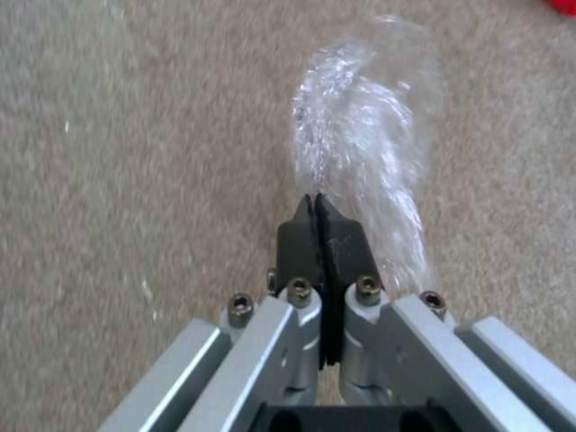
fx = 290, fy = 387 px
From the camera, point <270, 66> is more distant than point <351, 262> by 71 mm.
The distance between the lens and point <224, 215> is 159 mm.
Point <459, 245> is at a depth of 197 mm.
